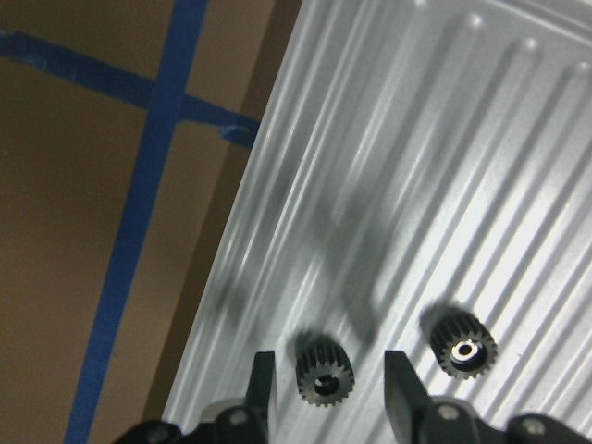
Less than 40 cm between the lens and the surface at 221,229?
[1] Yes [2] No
1

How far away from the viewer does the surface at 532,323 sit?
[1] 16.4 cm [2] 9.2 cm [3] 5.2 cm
1

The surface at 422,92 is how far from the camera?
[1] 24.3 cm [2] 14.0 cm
2

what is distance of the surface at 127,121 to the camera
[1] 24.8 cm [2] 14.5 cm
2

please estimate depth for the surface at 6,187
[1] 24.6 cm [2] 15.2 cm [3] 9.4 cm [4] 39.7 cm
2

